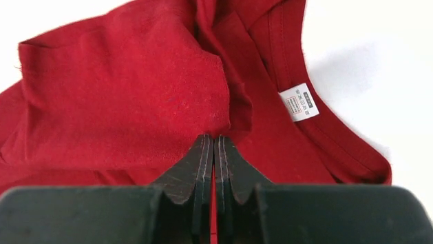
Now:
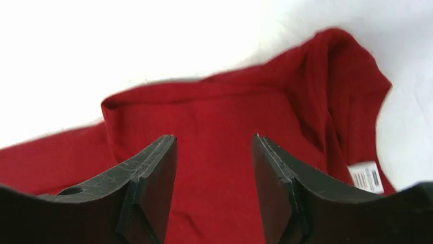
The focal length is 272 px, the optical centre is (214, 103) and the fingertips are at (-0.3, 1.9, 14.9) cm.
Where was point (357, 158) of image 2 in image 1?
[287, 82]
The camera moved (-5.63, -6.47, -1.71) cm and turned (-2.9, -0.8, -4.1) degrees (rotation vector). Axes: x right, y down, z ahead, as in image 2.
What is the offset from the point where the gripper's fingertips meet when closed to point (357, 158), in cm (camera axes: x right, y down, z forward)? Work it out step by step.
Match in image 1: (287, 82)
Lens distortion: small
With the camera's turn undone = (287, 82) rotated by (2.9, 0.8, 4.1) degrees = (293, 73)
Parallax in y = 73 − 158 = -85 px
Pixels from centre = 73 − 103 = -30 px
Depth = (focal length × move down − pixels from centre × move ahead) ÷ parallax = (272 × (-6.47) − (-30) × (-1.71)) ÷ (-85) = (-1759.84 − 51.3) ÷ (-85) = -1811.14 ÷ (-85) = 21.3 cm
Right of the camera = (x − centre x) × depth ÷ focal length = (357 − 214) × 21.3 ÷ 272 = 11.2 cm
Down from the camera = (y − centre y) × depth ÷ focal length = (158 − 103) × 21.3 ÷ 272 = 4.3 cm
Offset = (right, down, depth) − fingertips = (11.2, 4.3, 21.3) − (-0.3, 1.9, 14.9) = (11.5, 2.4, 6.4) cm
Between the fingers? no
